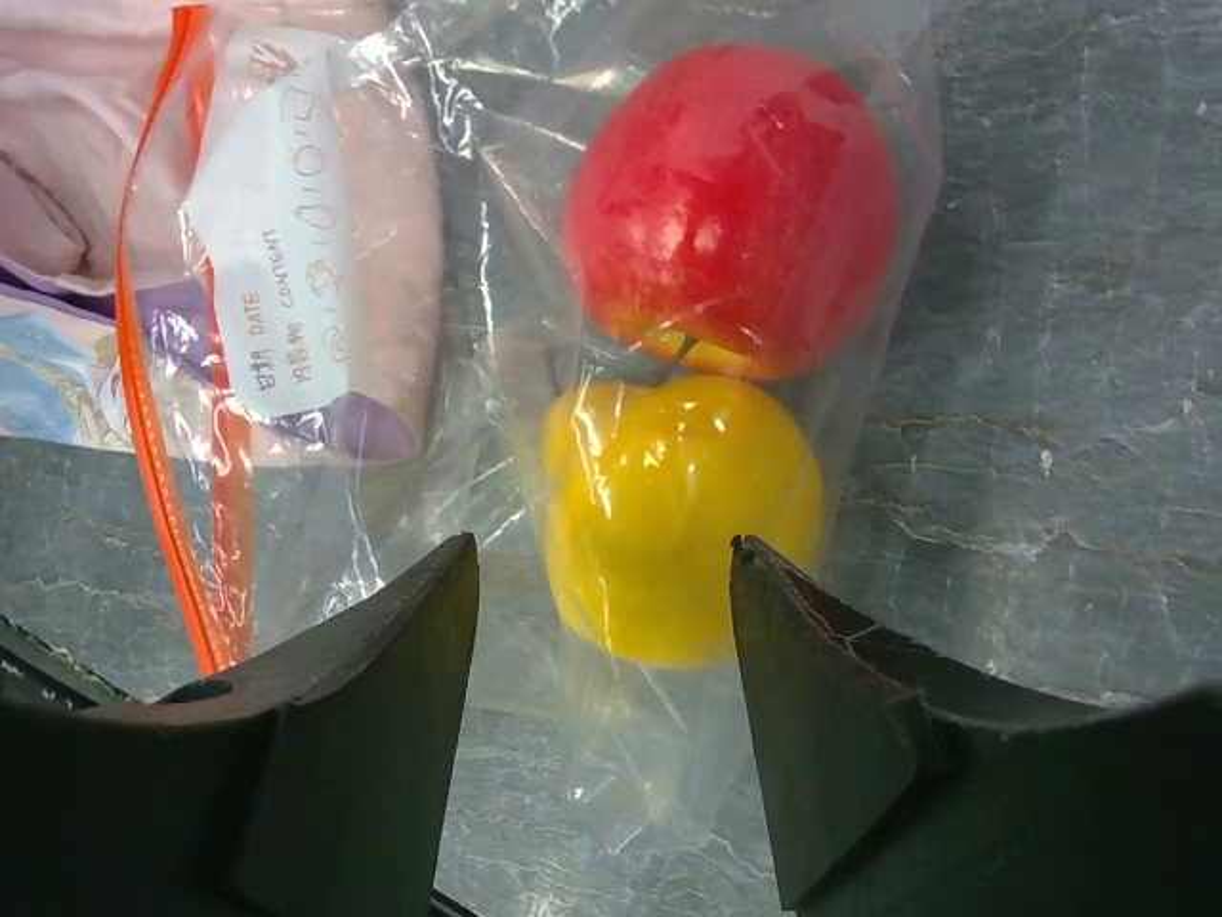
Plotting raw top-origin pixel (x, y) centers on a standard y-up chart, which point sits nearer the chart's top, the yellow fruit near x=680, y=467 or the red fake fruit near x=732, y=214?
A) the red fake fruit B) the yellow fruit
B) the yellow fruit

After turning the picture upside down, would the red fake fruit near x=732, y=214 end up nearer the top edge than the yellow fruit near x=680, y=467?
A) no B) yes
A) no

